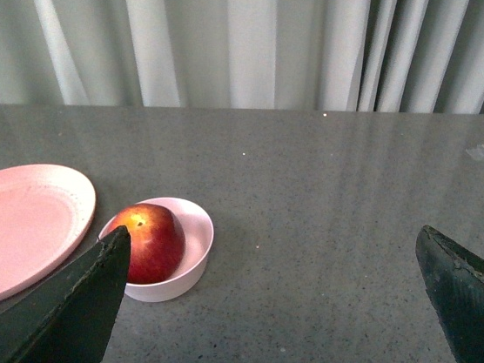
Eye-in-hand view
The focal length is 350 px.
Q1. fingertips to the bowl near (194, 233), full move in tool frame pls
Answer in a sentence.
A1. It's 6.7 cm to the left, 20.8 cm down and 22.8 cm forward.

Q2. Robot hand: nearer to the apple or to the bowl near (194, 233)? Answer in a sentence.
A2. It's the apple.

